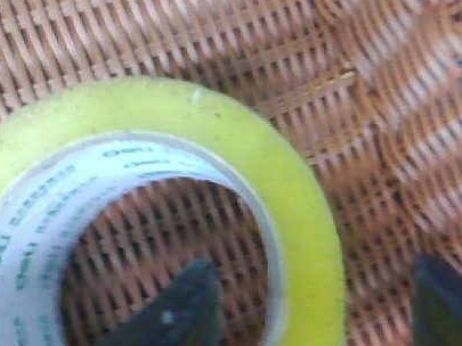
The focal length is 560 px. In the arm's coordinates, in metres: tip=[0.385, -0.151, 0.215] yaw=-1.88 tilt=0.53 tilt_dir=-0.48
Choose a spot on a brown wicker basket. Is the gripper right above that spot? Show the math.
Brown wicker basket: pixel (366, 31)
Going straight down, the gripper lands at: (298, 309)
Offset right in the picture ~ 0.025 m
Offset up in the picture ~ 0.095 m
Picture right, in the arm's axes = (cos(yaw), sin(yaw)) = (cos(-1.88), sin(-1.88)) = (-0.304, -0.953)
Picture up, in the arm's axes = (-sin(yaw), cos(yaw)) = (0.953, -0.304)
Move = offset right * picture right + offset up * picture up = 0.025 * (-0.304, -0.953) + 0.095 * (0.953, -0.304) = (0.083, -0.053) m
Goal = tip + move = (0.385, -0.151) + (0.083, -0.053) = (0.468, -0.204) m
Distance to move = sqrt(0.083**2 + (-0.053)**2) = 0.098 m
Lined up (within 0.02 m)? 0.098 >= 0.02, so no
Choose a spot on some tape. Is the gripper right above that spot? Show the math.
Tape: pixel (37, 179)
Going straight down, the gripper lands at: (298, 309)
Offset right in the picture ~ -0.070 m
Offset up in the picture ~ 0.031 m
Picture right, in the arm's axes = (cos(yaw), sin(yaw)) = (cos(-1.88), sin(-1.88)) = (-0.304, -0.953)
Picture up, in the arm's axes = (-sin(yaw), cos(yaw)) = (0.953, -0.304)
Move = offset right * picture right + offset up * picture up = -0.070 * (-0.304, -0.953) + 0.031 * (0.953, -0.304) = (0.051, 0.057) m
Goal = tip + move = (0.385, -0.151) + (0.051, 0.057) = (0.436, -0.094) m
Distance to move = sqrt(0.051**2 + 0.057**2) = 0.076 m
Lined up (within 0.02 m)? 0.076 >= 0.02, so no
